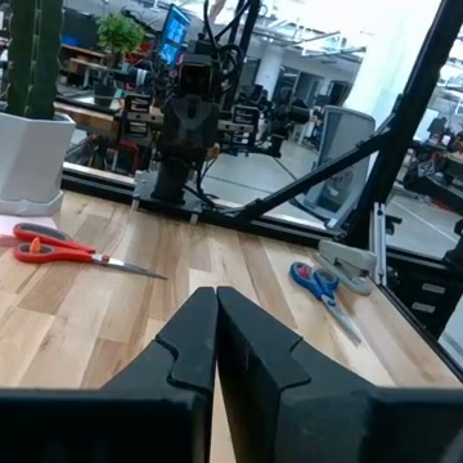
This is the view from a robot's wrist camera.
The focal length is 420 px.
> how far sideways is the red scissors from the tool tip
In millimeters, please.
177 mm to the left, approximately.
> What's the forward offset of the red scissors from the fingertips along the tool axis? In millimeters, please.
383 mm.
